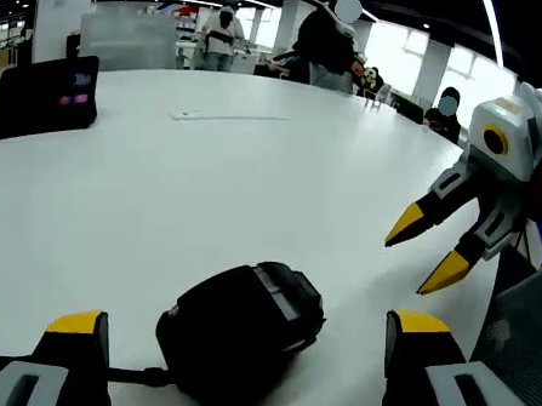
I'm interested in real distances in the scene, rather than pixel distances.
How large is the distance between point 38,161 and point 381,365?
1.563ft

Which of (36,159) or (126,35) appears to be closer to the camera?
(36,159)

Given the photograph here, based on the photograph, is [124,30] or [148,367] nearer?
[148,367]

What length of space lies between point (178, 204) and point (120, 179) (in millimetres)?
87

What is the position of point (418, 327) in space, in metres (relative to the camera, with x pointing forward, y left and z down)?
(0.087, -0.064, 0.053)

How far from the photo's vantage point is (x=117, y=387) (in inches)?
4.24

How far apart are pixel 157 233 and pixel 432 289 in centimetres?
25.4

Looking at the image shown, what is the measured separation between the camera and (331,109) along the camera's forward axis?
0.93 meters

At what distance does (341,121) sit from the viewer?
2.619ft

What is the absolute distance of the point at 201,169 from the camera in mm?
341

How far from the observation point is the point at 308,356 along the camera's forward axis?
0.554 ft

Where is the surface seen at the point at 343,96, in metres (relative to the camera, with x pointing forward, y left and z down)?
(1.427, -0.451, -0.646)

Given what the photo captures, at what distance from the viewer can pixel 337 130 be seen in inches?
27.27

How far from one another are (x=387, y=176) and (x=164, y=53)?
105.3 cm

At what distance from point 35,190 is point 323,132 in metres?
0.61

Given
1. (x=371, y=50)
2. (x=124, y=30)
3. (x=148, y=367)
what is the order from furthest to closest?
(x=371, y=50) > (x=124, y=30) > (x=148, y=367)

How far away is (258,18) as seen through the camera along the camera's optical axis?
17.400 ft

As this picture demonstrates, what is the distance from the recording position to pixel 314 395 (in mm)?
143

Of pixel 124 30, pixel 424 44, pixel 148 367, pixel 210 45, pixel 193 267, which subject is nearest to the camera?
pixel 148 367

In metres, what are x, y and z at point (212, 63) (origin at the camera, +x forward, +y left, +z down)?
(2.645, 0.667, -1.641)

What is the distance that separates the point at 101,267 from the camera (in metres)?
0.18

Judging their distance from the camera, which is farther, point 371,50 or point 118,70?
point 371,50

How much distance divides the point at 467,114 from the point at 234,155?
533.8 cm
